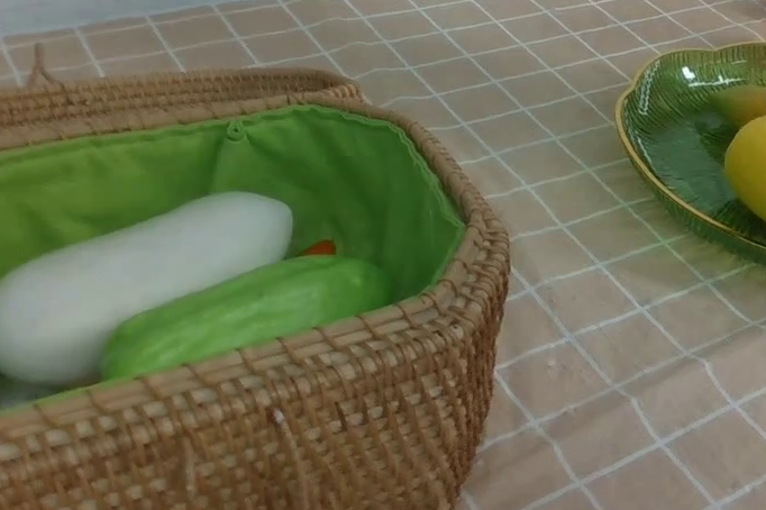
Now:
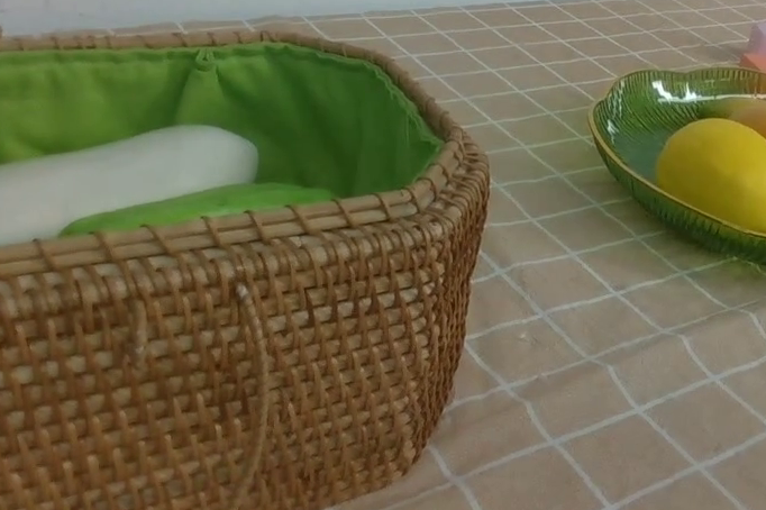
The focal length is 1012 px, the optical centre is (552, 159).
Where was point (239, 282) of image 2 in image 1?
[275, 407]
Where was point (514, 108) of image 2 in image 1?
[546, 90]
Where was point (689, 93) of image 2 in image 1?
[718, 76]
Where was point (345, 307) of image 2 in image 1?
[375, 410]
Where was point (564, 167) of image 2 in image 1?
[593, 161]
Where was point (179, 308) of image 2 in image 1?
[222, 435]
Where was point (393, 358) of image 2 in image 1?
[423, 442]
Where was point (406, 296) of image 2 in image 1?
[432, 392]
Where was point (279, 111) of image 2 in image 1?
[311, 168]
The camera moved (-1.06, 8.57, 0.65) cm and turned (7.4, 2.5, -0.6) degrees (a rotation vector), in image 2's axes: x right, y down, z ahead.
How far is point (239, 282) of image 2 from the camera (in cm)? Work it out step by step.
Same point in image 1: (275, 407)
Lens distortion: small
Without the rotation = (275, 407) rotated by (-7.4, -2.5, 0.6) degrees = (211, 552)
Disparity in y = 552 - 282 = 270 px
Pixels from centre = 552 - 159 = 393 px
Depth = (focal length · move down - pixels from centre · move ahead) / disparity = (1012 · 8.57 - 393 · 0.65) / 270 = (8672.84 - 255.45) / 270 = 8417.39 / 270 = 31.2 cm
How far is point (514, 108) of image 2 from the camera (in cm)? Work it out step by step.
Same point in image 1: (546, 90)
Lens distortion: small
Without the rotation = (546, 90) rotated by (-7.4, -2.5, 0.6) degrees = (502, 221)
Disparity in y = 221 - 108 = 113 px
Pixels from centre = 221 - 159 = 62 px
Depth = (focal length · move down - pixels from centre · move ahead) / disparity = (1012 · 8.57 - 62 · 0.65) / 113 = (8672.84 - 40.3) / 113 = 8632.54 / 113 = 76.4 cm
